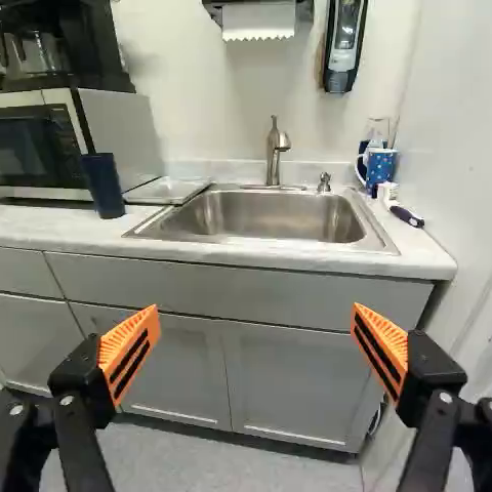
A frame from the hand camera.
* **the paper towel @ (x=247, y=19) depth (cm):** 64.7
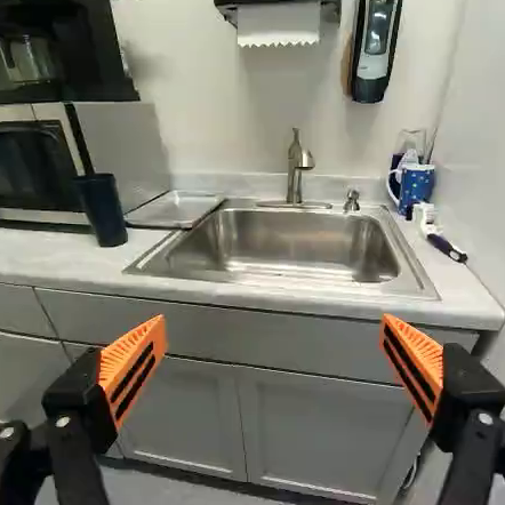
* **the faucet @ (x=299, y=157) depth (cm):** 83.7
